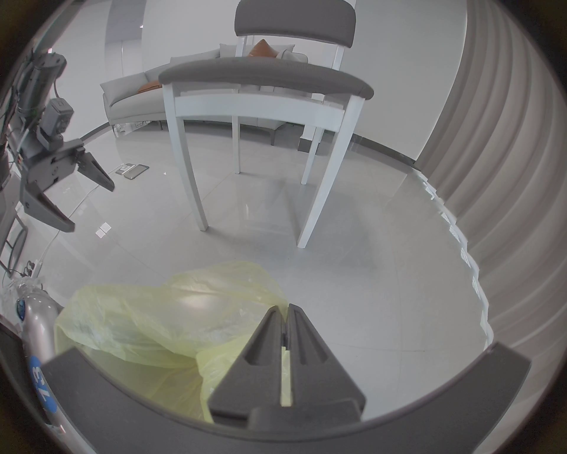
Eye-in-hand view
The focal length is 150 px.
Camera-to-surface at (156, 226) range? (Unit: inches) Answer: 18.1 inches.
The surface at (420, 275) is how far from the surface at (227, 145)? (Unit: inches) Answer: 51.3 inches.
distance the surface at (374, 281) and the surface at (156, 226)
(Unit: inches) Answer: 30.8 inches.
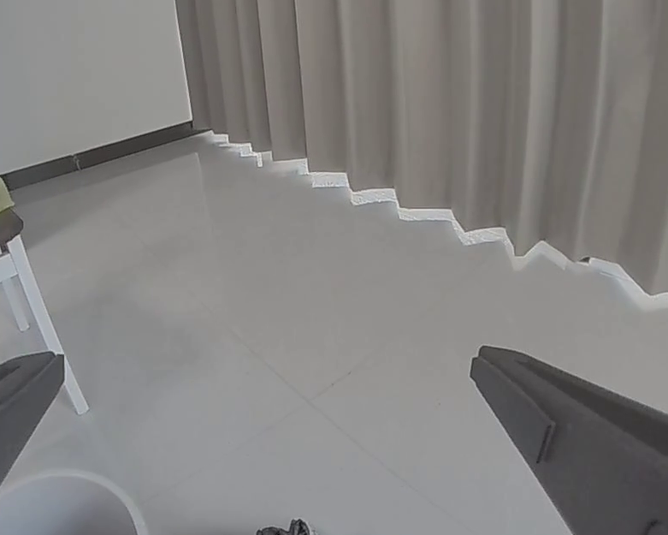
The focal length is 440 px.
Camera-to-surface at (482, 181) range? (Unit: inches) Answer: 48.5 inches.
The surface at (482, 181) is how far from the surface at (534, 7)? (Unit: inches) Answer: 19.7 inches.
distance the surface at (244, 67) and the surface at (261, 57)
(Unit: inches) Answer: 4.8 inches.
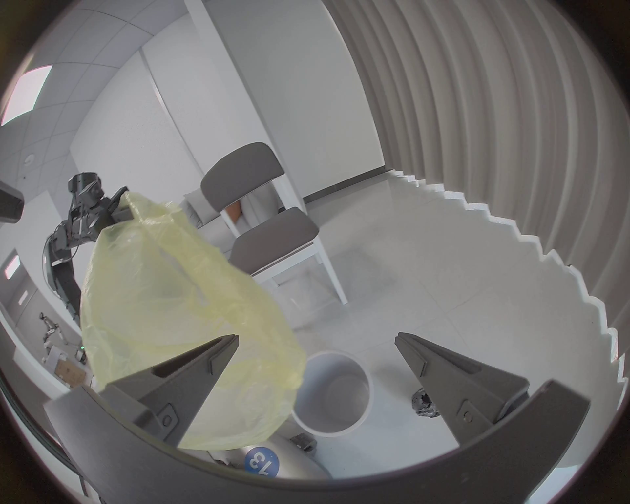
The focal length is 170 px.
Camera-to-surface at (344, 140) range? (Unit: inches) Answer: 66.6 inches.
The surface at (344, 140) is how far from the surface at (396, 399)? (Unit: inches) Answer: 85.4 inches.
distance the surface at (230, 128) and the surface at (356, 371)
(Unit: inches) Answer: 86.4 inches.
